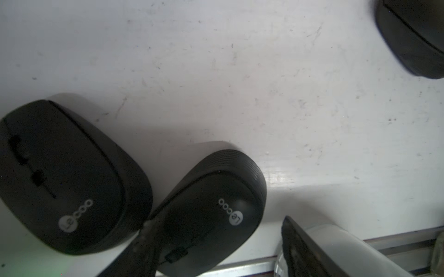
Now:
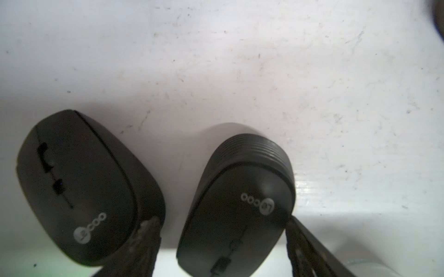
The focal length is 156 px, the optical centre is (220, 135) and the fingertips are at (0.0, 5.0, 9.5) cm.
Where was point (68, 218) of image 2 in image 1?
[50, 208]
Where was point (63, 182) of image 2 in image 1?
[42, 173]
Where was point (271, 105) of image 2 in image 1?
[244, 92]
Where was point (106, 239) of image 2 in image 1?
[95, 225]
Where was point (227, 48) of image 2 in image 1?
[202, 37]
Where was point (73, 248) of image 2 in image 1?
[58, 239]
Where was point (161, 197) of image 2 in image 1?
[148, 183]
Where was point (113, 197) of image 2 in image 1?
[99, 184]
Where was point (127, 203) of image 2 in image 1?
[115, 190]
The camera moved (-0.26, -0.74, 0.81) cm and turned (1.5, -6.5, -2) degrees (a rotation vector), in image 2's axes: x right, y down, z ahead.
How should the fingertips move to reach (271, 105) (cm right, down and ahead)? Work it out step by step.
Match in image 1: (244, 92)
Lens distortion: small
Corrected for the turn = (244, 92) rotated by (-1.5, 6.5, 2) degrees = (264, 97)
Parallax in y = 97 - 105 = -8 px, too small to triangulate
Depth by eye ≈ 11.2 cm
Right of the camera ≈ 3.6 cm
Down from the camera ≈ -2.0 cm
From the fingertips = (right, down, depth) - fingertips = (3.6, -2.0, 11.2) - (0.0, 5.0, 9.5) = (3.6, -7.0, 1.7) cm
Would the fingertips close on that exact spot? no
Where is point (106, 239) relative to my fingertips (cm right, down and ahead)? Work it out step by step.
Match in image 1: (95, 225)
Lens distortion: small
Corrected for the turn = (95, 225) rotated by (-1.5, 6.5, 2) degrees = (117, 219)
Parallax in y = 219 - 239 = -20 px
Pixels from centre = 219 - 135 = 84 px
Depth = (focal length × move down - pixels from centre × move ahead) / parallax = (156 × (-0.74) - 84 × 0.81) / (-20) = (-115.44 - 68.04) / (-20) = -183.48 / (-20) = 9.2 cm
Right of the camera ≈ -6.7 cm
Down from the camera ≈ 5.7 cm
From the fingertips = (right, down, depth) - fingertips = (-6.7, 5.7, 9.2) - (0.0, 5.0, 9.5) = (-6.7, 0.7, -0.3) cm
Would the fingertips close on that exact spot? no
